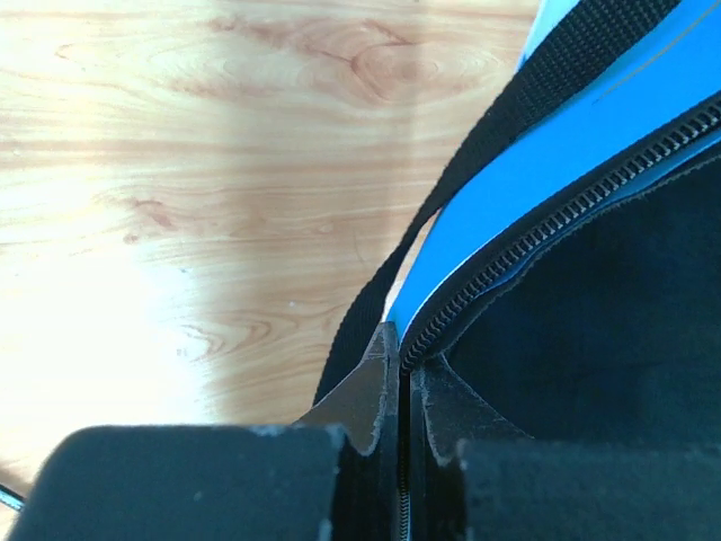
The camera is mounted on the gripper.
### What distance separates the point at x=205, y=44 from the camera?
roughly 0.303 m

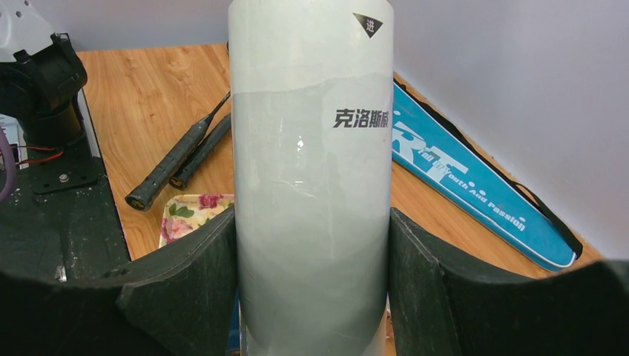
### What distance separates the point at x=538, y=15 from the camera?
roughly 0.585 m

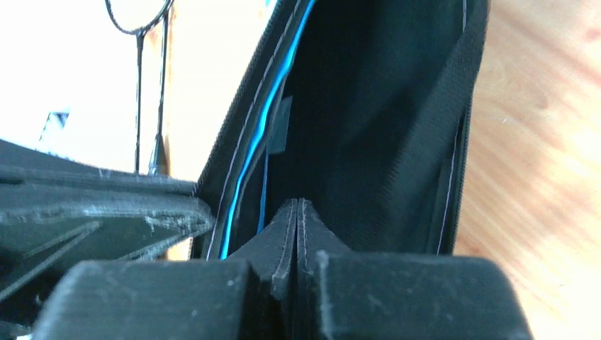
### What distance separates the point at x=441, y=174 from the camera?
roughly 0.228 m

